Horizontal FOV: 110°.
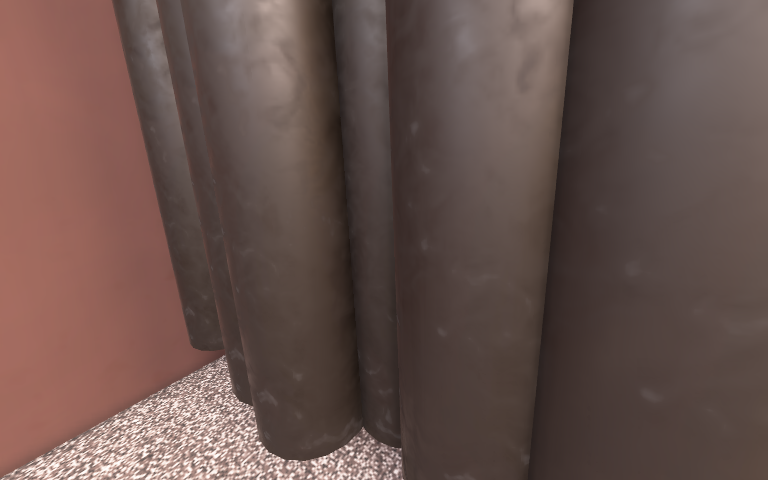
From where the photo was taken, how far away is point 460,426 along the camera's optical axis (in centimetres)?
22.9

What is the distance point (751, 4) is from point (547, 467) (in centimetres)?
28.3

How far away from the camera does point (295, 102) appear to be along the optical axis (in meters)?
0.27

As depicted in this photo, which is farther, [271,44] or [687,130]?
[271,44]

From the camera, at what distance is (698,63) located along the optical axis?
0.384 feet

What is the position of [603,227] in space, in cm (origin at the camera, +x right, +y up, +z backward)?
(12.3, 0.7, -15.2)

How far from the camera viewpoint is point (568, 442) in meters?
0.19

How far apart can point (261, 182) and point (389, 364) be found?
10.28 inches

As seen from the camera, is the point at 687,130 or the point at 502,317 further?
the point at 502,317

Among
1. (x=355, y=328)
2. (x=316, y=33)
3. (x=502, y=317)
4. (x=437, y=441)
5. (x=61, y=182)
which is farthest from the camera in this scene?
(x=61, y=182)

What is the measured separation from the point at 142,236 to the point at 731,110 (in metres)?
0.94

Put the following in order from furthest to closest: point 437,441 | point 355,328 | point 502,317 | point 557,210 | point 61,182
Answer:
point 61,182 → point 355,328 → point 437,441 → point 502,317 → point 557,210

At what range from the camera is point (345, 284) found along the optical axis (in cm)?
34.1

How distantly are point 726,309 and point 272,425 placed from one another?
0.43 m

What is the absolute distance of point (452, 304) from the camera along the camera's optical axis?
0.21 meters

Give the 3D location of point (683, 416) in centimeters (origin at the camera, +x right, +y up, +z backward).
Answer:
(15.8, -9.3, -14.4)

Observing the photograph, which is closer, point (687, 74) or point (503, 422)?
point (687, 74)

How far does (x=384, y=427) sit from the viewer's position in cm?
36.9

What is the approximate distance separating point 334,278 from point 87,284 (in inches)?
26.32

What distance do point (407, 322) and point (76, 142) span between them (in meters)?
0.80

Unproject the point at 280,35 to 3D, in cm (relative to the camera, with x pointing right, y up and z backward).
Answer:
(-9.7, 19.1, -25.4)

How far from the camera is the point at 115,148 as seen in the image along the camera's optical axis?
62.7 cm

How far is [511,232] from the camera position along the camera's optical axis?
0.18 m
